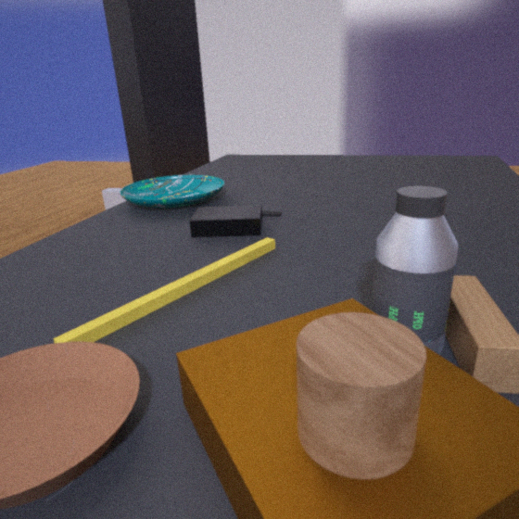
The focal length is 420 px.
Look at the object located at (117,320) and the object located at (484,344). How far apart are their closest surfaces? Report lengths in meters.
0.196m
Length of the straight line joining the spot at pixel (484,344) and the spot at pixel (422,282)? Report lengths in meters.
0.049m
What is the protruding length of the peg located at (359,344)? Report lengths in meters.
0.045m
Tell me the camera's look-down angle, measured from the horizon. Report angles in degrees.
23 degrees
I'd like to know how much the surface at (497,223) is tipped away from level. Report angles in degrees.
0 degrees
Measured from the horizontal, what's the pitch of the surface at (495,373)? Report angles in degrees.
90 degrees
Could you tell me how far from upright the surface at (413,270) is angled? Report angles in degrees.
1 degree
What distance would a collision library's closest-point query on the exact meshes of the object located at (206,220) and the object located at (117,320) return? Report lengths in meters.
0.039m
